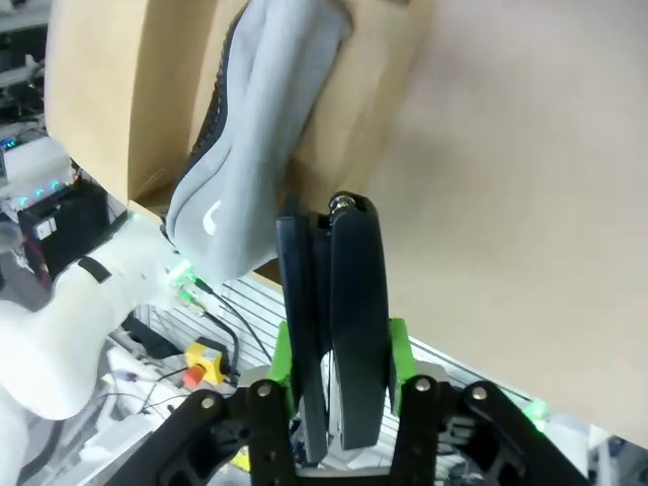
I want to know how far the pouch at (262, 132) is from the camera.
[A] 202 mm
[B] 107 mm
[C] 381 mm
A
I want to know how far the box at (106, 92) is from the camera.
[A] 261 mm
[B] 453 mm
A
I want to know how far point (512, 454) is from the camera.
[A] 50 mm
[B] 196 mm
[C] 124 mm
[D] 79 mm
D
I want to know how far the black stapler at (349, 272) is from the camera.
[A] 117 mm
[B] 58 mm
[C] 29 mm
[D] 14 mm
A
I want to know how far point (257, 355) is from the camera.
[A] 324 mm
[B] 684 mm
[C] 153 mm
B
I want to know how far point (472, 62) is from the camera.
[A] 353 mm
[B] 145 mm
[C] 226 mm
C
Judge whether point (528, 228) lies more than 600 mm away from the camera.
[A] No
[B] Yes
A
